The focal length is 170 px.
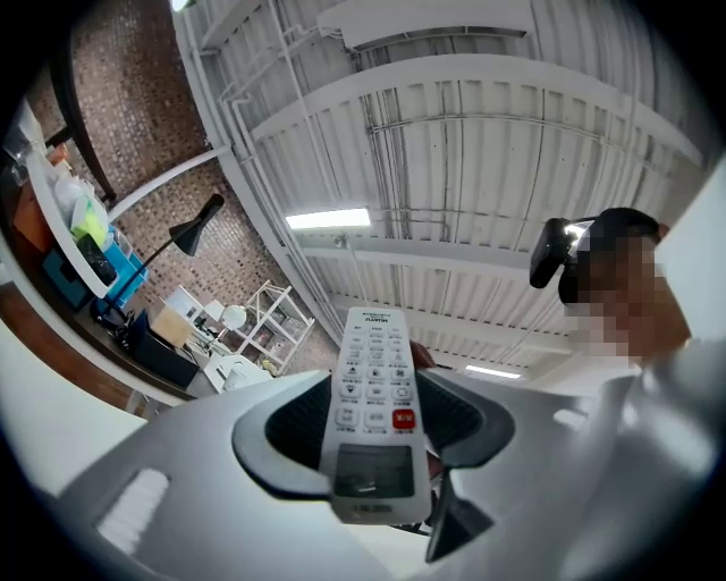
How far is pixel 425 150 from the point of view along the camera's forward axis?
4.645 feet

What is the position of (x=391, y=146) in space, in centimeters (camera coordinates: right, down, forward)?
(25.7, -146.3, 150.3)

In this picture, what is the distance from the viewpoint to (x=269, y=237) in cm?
266.2

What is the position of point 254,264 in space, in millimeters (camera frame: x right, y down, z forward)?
(-1832, -353, 2501)

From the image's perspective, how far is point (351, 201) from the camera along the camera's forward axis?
2.172 m

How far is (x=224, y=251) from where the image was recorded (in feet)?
6.614

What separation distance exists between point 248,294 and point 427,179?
2.995 meters

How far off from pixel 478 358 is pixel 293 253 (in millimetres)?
4862

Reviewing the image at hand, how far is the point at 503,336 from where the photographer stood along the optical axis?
263.0 cm

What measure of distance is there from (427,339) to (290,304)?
3.209 m

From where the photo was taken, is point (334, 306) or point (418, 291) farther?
point (334, 306)

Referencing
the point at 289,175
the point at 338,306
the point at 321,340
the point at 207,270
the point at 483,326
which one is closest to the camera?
the point at 207,270

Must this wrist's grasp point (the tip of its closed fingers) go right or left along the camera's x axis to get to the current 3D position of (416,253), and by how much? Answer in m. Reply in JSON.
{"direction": "right", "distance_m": 0.600}

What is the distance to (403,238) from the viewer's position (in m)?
2.288

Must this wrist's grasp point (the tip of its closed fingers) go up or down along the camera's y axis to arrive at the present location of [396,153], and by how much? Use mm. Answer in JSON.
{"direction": "up", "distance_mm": 1462}

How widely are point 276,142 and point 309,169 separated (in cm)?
66.5

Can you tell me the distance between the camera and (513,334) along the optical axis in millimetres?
2582

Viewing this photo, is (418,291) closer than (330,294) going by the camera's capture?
Yes

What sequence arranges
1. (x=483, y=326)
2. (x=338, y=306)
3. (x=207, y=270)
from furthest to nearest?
(x=338, y=306) → (x=483, y=326) → (x=207, y=270)

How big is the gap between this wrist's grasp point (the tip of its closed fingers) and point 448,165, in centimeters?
201.7

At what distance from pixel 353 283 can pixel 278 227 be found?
1734 millimetres

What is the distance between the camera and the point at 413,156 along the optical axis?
1505mm

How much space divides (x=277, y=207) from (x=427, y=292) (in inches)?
107.32

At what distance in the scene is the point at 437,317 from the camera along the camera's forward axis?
3.141 m

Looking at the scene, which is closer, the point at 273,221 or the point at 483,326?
the point at 273,221

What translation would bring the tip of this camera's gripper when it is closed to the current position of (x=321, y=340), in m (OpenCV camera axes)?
(-1.235, 1.411, 4.313)

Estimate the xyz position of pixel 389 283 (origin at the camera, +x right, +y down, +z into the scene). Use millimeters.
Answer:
(405, -64, 3093)
